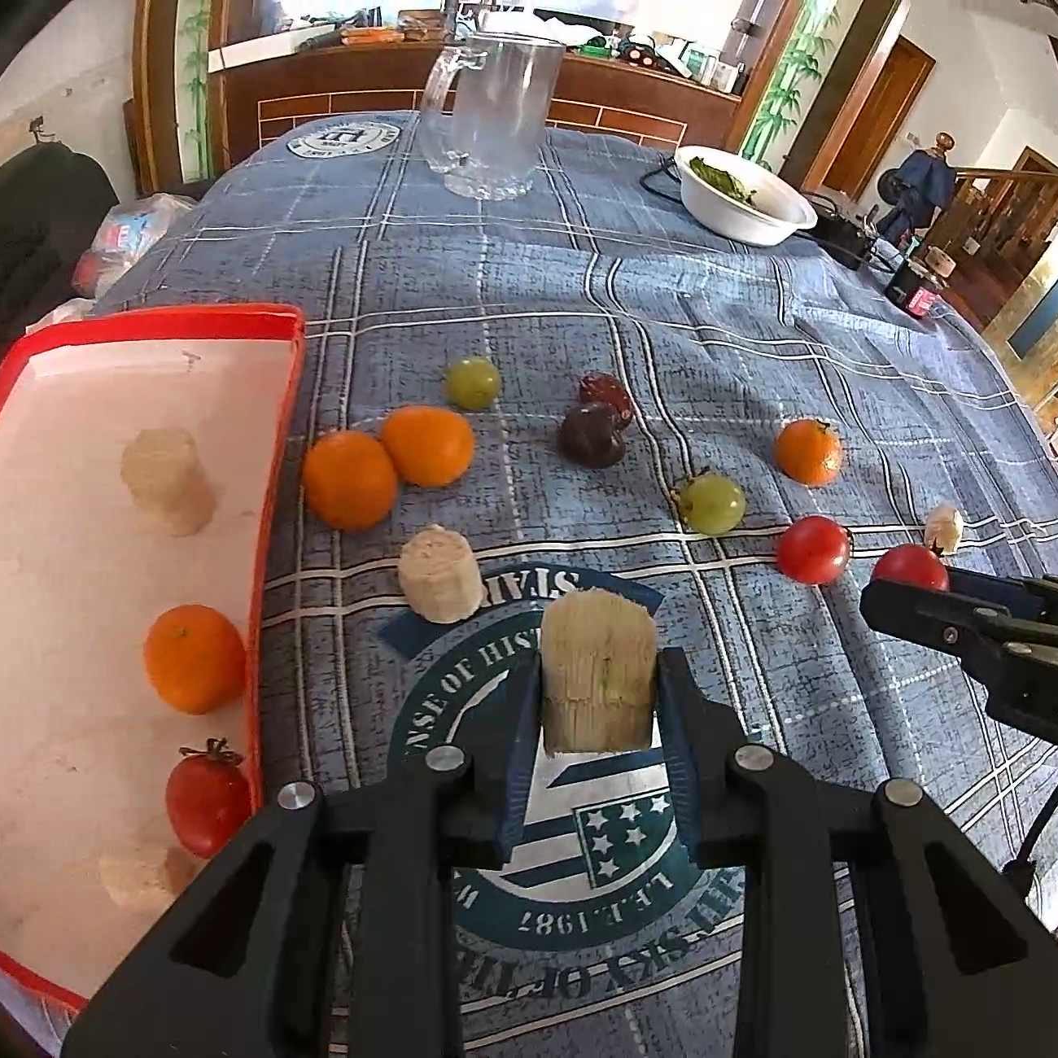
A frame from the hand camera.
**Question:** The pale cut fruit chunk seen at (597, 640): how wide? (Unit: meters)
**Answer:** 0.025 m.

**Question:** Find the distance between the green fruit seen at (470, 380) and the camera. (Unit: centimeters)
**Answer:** 20.7 cm.

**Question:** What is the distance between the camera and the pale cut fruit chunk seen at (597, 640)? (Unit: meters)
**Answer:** 0.109 m.

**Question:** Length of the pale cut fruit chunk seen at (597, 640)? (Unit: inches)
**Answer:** 1.5 in.

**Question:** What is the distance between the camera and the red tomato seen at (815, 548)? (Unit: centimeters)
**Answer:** 20.0 cm.

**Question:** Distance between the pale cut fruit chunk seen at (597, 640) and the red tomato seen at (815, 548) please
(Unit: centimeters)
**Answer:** 13.1 cm.

